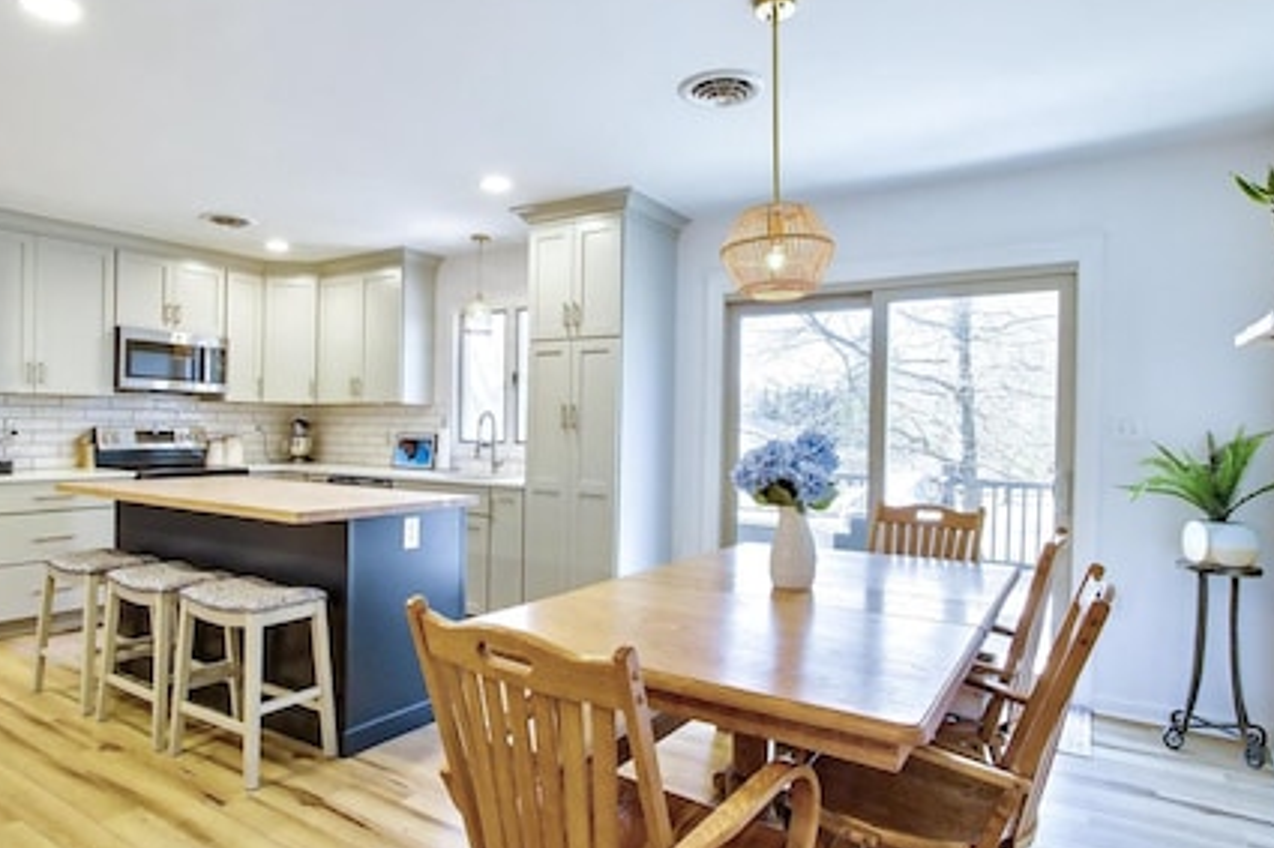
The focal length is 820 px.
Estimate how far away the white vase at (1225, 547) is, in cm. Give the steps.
Opposite edges: (1181, 543), (1259, 546)
Actual size ≈ 29.3 cm
Size in pixels = √((1259 − 1181)² + (546 − 543)²) = 78 px
Depth = focal length × actual size ÷ size in pixels = 820 × 29.3 ÷ 78 = 308.0 cm
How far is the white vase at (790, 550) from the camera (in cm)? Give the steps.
Opposite edges: (797, 508), (790, 593)
Actual size ≈ 24.5 cm
Size in pixels = √((797 − 790)² + (593 − 508)²) = 85 px
Depth = focal length × actual size ÷ size in pixels = 820 × 24.5 ÷ 85 = 236.4 cm
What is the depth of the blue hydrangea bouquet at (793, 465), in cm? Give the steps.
Opposite edges: (733, 471), (839, 470)
Actual size ≈ 29.4 cm
Size in pixels = √((839 − 733)² + (471 − 470)²) = 106 px
Depth = focal length × actual size ÷ size in pixels = 820 × 29.4 ÷ 106 = 227.4 cm
